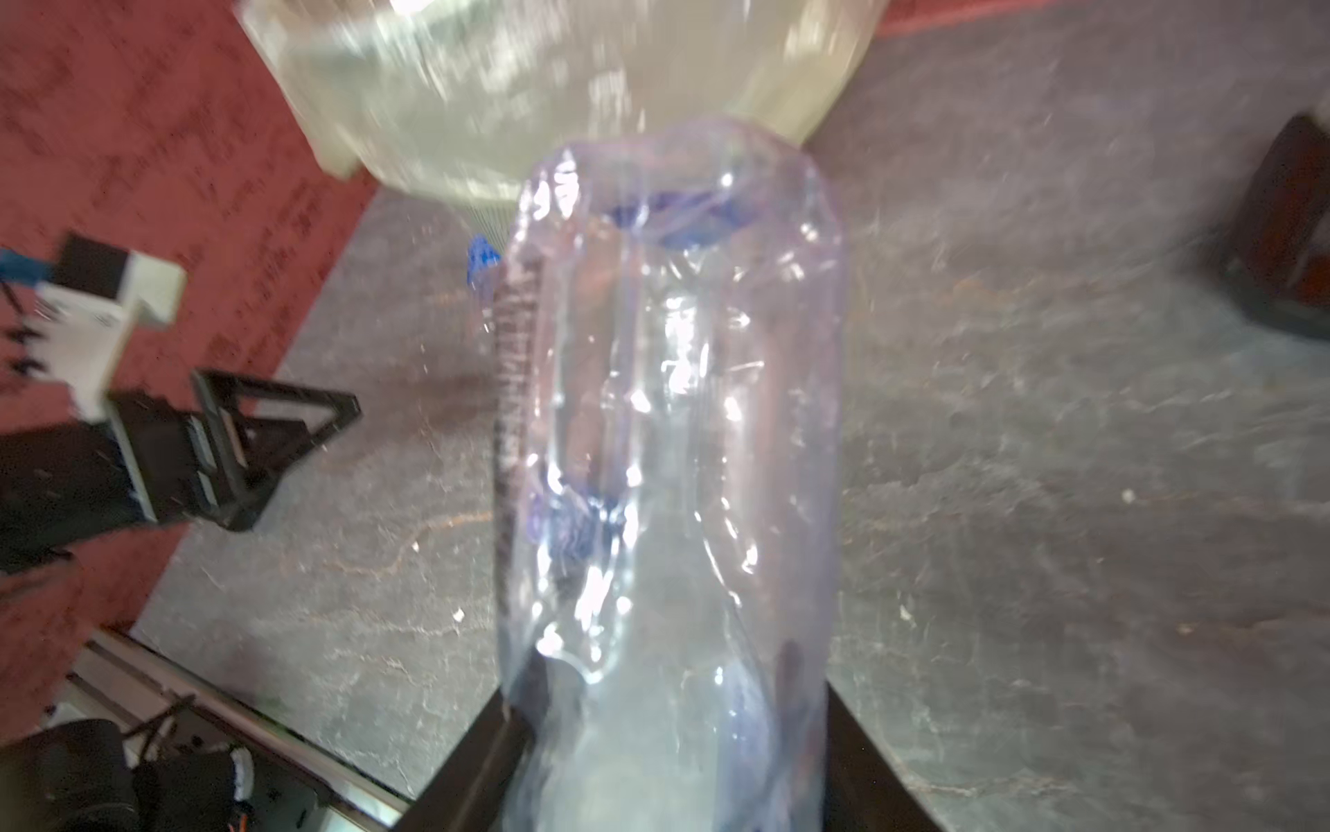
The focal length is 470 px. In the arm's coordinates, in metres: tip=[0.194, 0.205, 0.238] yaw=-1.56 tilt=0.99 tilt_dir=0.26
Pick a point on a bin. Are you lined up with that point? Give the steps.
Bin: pixel (547, 94)
Where the gripper would land if lowered vertically: (792, 671)
Error right in the image ≈ -0.031 m
Error up in the image ≈ 0.162 m
Image right, in the arm's axes = (cos(yaw), sin(yaw)) = (cos(-1.56), sin(-1.56)) = (0.011, -1.000)
Image up, in the arm's axes = (-sin(yaw), cos(yaw)) = (1.000, 0.011)
Move = error right × image right + error up × image up = -0.031 × (0.011, -1.000) + 0.162 × (1.000, 0.011) = (0.162, 0.033) m
New position = tip + move = (0.194, 0.205) + (0.162, 0.033) = (0.356, 0.238) m
Distance to move = √(0.162² + 0.033²) = 0.165 m
Lined up (within 0.02 m)? 0.165 ≥ 0.02, so no
